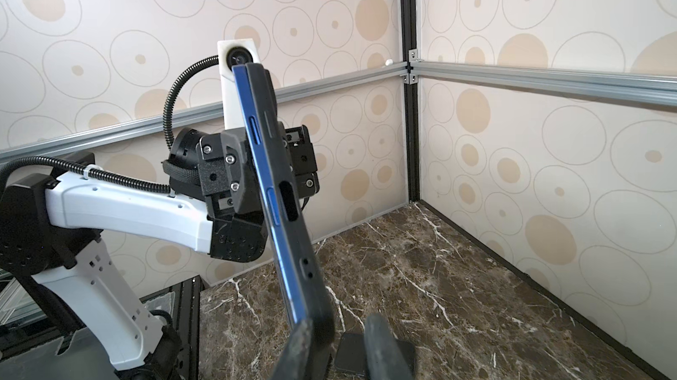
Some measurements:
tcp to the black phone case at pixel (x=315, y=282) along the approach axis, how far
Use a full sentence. The approach-axis offset between the TCP and the black phone case at pixel (x=315, y=282) is 1.4 centimetres.
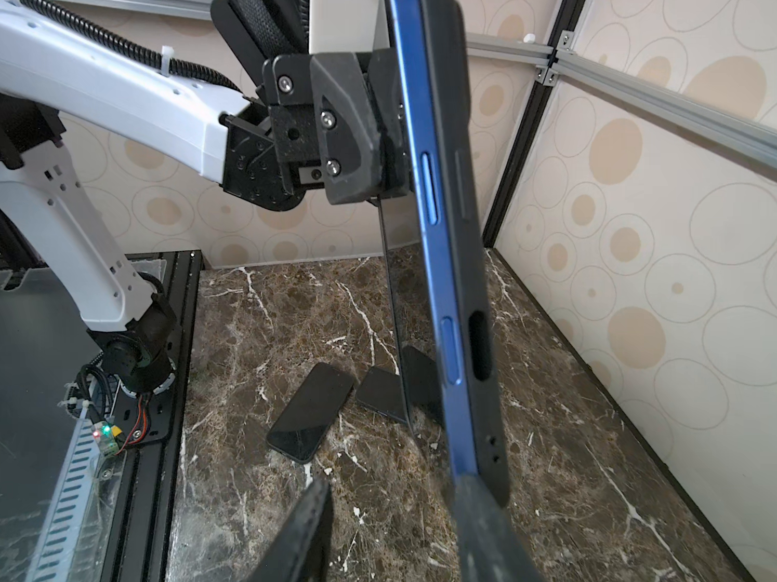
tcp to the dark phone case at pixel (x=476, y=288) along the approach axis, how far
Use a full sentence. The approach-axis offset between the TCP and the dark phone case at pixel (x=476, y=288) is 2.4 centimetres.
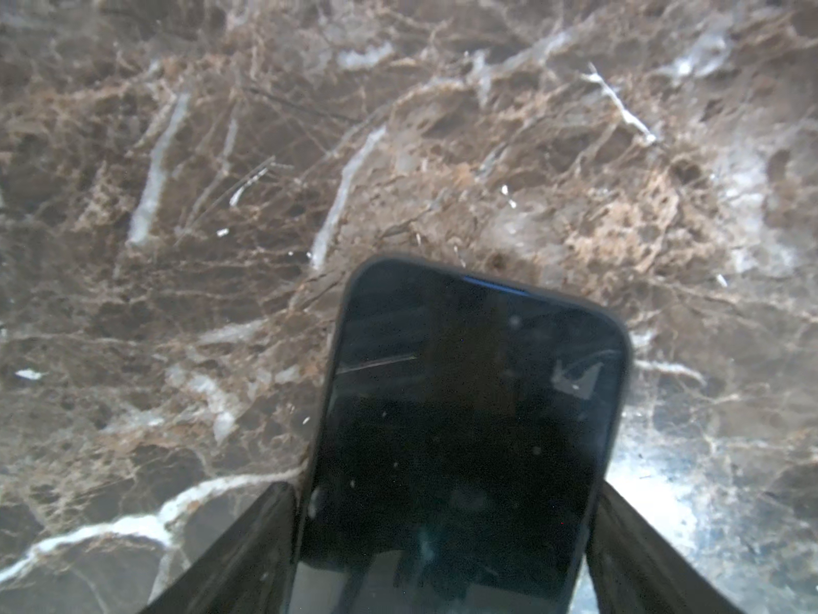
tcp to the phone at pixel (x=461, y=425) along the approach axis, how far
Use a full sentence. The approach-axis offset between the TCP and the phone at pixel (x=461, y=425) is 0.6 centimetres.
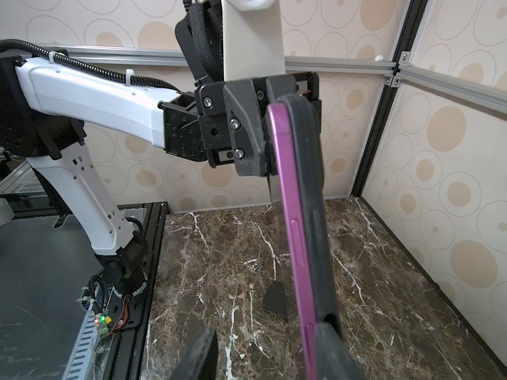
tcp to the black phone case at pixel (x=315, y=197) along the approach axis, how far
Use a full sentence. The approach-axis offset between the TCP and the black phone case at pixel (x=315, y=197) is 2.1 centimetres.
